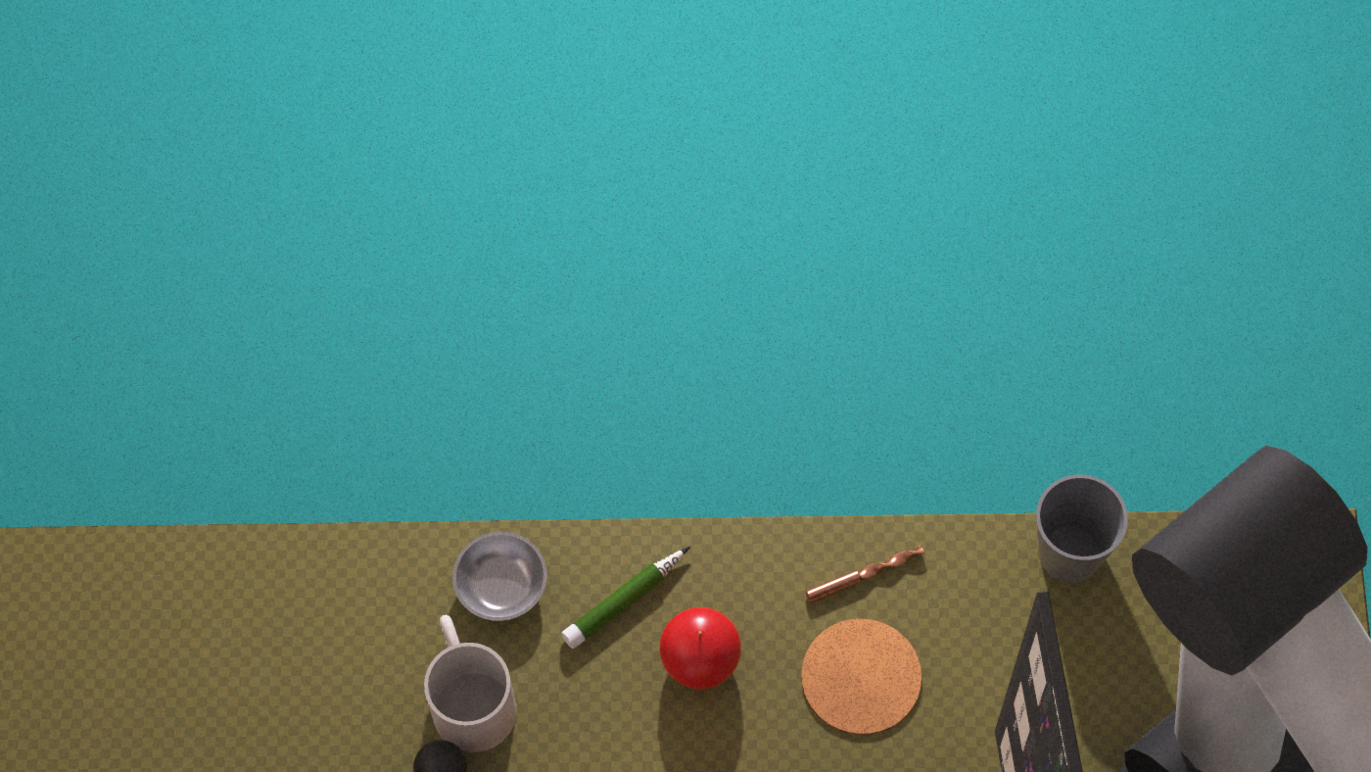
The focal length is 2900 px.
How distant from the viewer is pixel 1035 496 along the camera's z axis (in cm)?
315.2

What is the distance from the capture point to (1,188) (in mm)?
3314

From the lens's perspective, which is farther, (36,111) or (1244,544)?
(36,111)

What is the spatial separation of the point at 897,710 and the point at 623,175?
1114 millimetres

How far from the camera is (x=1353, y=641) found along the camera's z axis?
1879 millimetres

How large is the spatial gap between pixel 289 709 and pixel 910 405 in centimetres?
104.2

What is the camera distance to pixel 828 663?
7.759 feet

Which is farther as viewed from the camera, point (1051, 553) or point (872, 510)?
point (872, 510)

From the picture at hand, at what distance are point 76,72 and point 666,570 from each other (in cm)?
131.0

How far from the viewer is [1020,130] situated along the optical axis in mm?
3330

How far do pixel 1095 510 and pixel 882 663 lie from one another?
0.21m

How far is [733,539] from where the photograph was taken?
2413mm

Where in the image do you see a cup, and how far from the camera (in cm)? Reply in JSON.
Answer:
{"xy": [1078, 526], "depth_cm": 240.8}

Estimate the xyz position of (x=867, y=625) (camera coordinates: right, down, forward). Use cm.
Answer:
(14.9, 19.6, 237.7)

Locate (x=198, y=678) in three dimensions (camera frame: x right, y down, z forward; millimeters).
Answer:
(-398, 239, 2370)

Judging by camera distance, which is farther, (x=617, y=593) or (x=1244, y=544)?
(x=617, y=593)

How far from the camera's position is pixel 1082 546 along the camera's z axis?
240.3cm

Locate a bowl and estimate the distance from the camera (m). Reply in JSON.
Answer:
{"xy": [499, 576], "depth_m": 2.398}

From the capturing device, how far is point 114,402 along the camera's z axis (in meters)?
3.21
